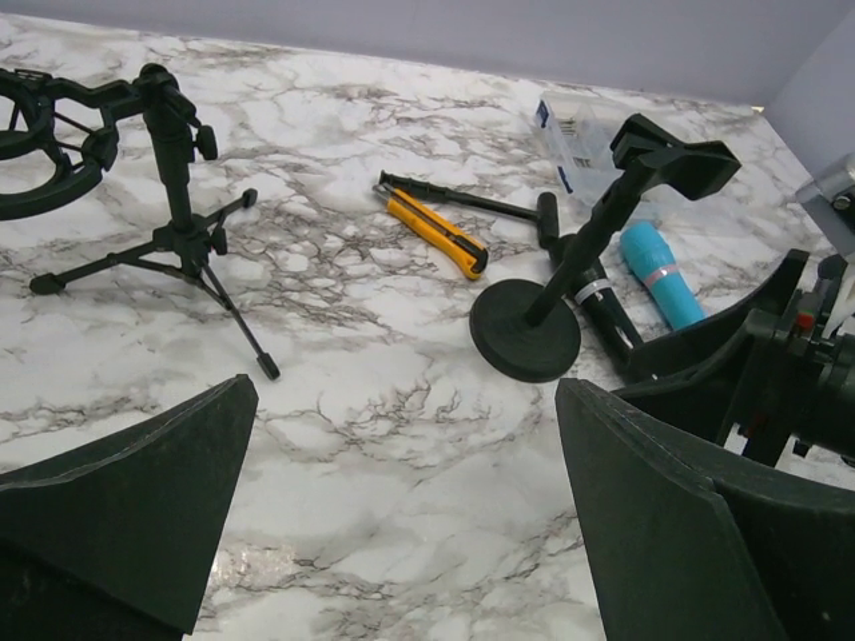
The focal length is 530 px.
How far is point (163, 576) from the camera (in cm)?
9.8
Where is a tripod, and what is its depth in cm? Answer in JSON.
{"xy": [189, 237], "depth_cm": 38.5}
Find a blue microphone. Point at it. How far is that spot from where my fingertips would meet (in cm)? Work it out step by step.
Where the fingertips would meet: at (408, 393), depth ~ 14.9 cm
Blue microphone: at (645, 250), depth ~ 56.4 cm
Ahead = object depth - fingertip depth = 56.4 - 14.9 = 41.5 cm
Right of the fingertips ~ 23.9 cm
Down from the fingertips ~ -10.2 cm
Total distance = sqrt(ahead**2 + right**2 + down**2) = sqrt(41.5**2 + 23.9**2 + (-10.2)**2) = 49.0 cm
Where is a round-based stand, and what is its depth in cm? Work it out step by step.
Location: (532, 354)
Opposite edges: (478, 297), (569, 365)
Apparent span = sqrt((569 - 478)**2 + (365 - 297)**2) = 114 px
Real span ~ 10.5 cm
Distance = focal length * real span / apparent span = 530 * 10.5 / 114 = 48.8 cm
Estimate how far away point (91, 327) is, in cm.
40.1
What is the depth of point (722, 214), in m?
0.702
